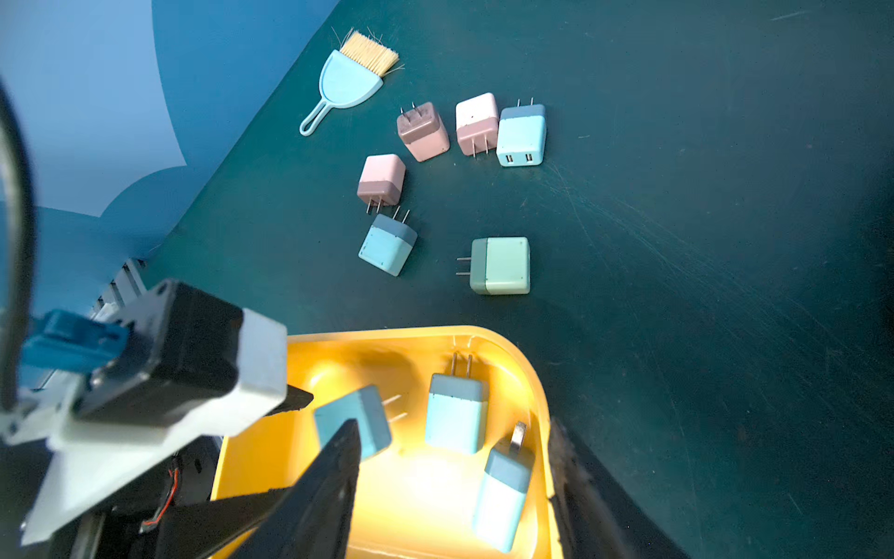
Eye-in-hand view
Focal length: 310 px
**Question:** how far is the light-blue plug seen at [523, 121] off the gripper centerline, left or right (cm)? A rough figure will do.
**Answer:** 7 cm to the right.

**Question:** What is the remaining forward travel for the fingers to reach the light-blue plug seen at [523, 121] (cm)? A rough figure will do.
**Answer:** 25 cm.

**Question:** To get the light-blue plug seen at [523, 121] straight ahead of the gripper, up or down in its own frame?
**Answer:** Up.

